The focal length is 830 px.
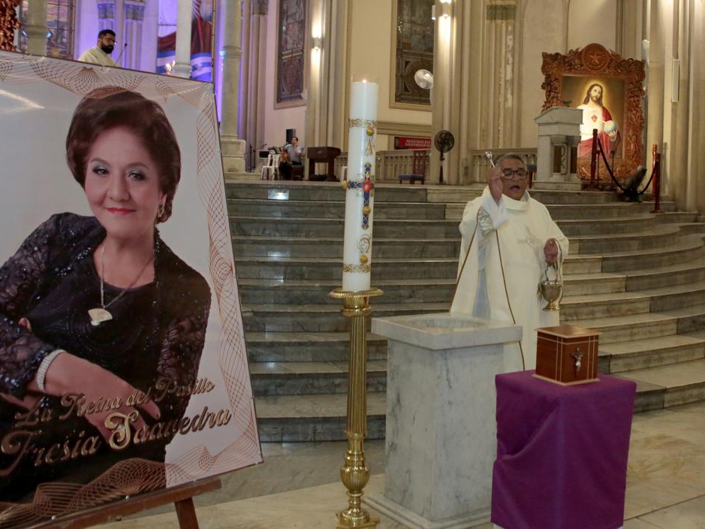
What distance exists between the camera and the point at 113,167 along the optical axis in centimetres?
261

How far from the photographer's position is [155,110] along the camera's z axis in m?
2.74

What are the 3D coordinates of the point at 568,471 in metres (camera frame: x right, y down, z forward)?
(0.73, 0.70, 2.79)

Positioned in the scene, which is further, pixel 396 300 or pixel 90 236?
pixel 396 300

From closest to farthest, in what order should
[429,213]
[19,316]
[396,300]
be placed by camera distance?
1. [19,316]
2. [396,300]
3. [429,213]

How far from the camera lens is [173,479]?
265 cm

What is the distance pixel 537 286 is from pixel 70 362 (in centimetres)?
273

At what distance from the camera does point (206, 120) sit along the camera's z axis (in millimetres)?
2918

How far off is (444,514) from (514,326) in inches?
32.7

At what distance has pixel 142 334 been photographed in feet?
8.57

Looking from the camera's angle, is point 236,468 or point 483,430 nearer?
point 236,468

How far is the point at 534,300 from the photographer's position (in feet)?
14.5

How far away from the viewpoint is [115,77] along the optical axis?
264 cm

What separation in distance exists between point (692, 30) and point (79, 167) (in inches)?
477

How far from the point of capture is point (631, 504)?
12.6ft

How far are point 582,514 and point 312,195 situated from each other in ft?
19.6

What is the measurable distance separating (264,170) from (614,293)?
11.2 metres

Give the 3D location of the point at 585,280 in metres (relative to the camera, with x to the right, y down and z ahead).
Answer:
(2.24, 0.15, 7.98)

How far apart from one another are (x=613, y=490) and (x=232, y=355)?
143cm

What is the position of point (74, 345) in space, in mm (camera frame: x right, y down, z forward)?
(-815, 237, 2428)

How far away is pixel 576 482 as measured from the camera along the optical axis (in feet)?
9.26

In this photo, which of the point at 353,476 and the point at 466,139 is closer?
the point at 353,476

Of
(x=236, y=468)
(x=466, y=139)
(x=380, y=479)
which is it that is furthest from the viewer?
(x=466, y=139)
